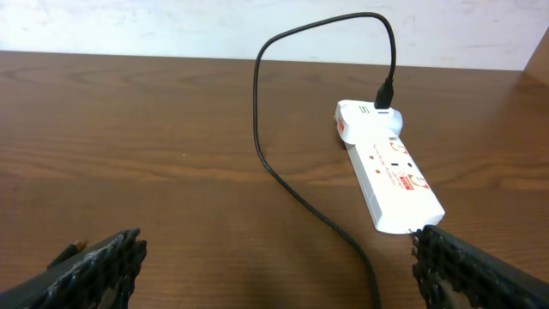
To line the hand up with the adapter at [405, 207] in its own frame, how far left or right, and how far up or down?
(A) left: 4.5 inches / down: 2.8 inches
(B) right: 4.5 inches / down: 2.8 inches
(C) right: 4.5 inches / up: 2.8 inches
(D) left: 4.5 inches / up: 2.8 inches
B
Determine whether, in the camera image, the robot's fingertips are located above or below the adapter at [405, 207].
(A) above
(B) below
B
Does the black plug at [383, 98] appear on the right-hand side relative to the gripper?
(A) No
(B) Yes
B
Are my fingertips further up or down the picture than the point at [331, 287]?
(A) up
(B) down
A
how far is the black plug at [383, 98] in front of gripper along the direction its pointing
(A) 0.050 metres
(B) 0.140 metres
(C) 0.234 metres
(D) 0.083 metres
C
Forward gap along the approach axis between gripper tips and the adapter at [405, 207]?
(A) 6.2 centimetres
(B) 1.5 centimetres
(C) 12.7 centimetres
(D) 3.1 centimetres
C
